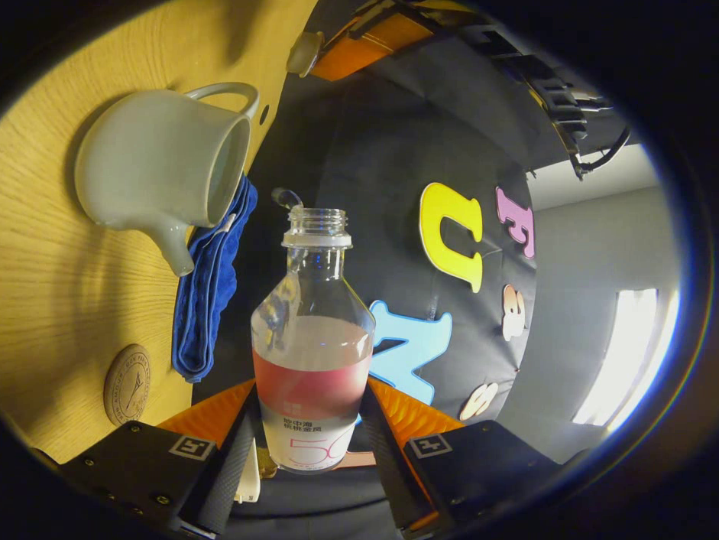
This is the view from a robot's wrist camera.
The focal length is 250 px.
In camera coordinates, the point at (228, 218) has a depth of thirty centimetres.
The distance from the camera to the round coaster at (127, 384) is ten centimetres.
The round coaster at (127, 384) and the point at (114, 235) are thirteen centimetres apart.
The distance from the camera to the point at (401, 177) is seventy centimetres.
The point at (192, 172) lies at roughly six centimetres from the camera.
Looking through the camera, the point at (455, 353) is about seventy-one centimetres away.
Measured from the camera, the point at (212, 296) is twenty-six centimetres away.
